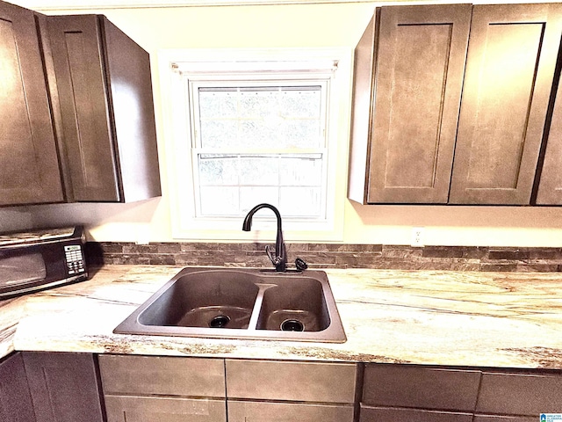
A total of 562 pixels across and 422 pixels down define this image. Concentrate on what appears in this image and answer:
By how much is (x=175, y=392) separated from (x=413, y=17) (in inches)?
66.8

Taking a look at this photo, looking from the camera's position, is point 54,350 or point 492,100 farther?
point 492,100

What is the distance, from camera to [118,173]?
1120mm

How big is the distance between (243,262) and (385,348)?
91 centimetres

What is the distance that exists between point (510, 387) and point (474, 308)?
31 cm

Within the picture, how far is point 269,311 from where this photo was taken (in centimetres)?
130

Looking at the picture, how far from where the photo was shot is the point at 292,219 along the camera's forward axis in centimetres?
152

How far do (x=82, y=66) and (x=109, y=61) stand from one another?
114 mm

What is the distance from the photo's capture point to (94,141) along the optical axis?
1.09 meters

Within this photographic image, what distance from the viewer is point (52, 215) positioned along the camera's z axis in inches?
57.6

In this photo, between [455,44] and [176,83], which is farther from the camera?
[176,83]

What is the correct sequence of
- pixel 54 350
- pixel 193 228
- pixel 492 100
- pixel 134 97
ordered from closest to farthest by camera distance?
pixel 54 350 < pixel 492 100 < pixel 134 97 < pixel 193 228

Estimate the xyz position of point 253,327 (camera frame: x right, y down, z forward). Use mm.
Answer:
(-106, 448, 937)

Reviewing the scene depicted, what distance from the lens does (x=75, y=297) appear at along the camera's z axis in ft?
3.74

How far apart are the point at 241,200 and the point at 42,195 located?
0.96 m

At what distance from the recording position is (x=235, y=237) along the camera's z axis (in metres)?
1.51

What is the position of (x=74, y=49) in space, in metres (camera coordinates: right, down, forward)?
(-0.87, -0.68, 1.02)

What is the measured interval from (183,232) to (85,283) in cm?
54

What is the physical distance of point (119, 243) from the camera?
1.51 meters

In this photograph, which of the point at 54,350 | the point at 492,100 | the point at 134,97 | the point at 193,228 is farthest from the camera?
the point at 193,228

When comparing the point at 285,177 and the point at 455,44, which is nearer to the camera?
the point at 455,44

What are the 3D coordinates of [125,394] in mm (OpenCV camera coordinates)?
(-579, 680, 904)

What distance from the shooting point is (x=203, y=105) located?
1.51 m
